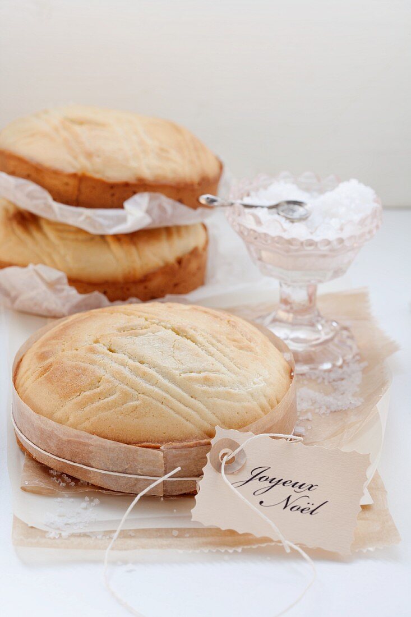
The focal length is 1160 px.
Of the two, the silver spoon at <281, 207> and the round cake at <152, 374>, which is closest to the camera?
round cake
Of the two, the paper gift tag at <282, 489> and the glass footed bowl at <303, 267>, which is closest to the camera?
paper gift tag
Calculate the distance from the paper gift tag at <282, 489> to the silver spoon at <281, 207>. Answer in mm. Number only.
227
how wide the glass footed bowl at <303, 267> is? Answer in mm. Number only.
78
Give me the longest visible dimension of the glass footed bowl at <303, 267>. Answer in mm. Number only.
125
